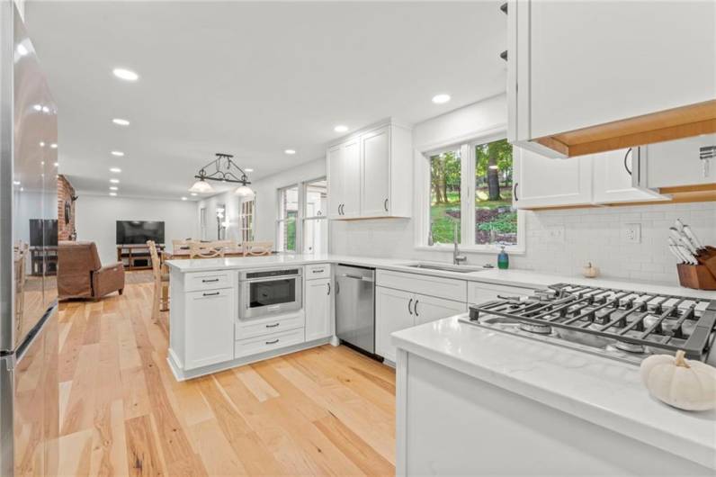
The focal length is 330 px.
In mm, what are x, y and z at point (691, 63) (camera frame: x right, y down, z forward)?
(505, -265, 501)

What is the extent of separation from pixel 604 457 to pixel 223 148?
5179mm

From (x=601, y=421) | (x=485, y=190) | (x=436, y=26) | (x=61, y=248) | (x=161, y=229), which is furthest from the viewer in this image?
(x=161, y=229)

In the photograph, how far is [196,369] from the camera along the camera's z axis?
106 inches

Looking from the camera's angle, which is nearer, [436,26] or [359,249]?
[436,26]

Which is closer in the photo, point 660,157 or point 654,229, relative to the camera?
point 660,157

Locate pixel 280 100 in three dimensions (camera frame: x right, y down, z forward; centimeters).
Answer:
(-72, -127, 305)

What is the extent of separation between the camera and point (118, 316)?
4578 millimetres

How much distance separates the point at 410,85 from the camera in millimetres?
2721

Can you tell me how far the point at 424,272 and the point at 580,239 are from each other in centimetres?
114

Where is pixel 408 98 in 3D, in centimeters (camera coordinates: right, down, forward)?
(45, -125, 296)

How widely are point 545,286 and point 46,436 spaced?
2.39m

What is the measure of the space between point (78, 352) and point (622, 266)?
4.70 meters

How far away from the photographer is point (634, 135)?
693mm

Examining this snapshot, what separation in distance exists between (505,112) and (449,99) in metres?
0.49

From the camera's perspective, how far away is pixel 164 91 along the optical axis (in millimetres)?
2871

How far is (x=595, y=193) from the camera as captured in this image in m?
2.08

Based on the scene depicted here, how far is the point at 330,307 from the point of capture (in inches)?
138

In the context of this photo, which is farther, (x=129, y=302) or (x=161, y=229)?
(x=161, y=229)

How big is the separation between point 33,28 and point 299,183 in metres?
3.89

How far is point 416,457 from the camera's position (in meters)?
0.87

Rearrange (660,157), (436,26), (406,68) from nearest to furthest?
(660,157) < (436,26) < (406,68)

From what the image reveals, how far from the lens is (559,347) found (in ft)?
2.61
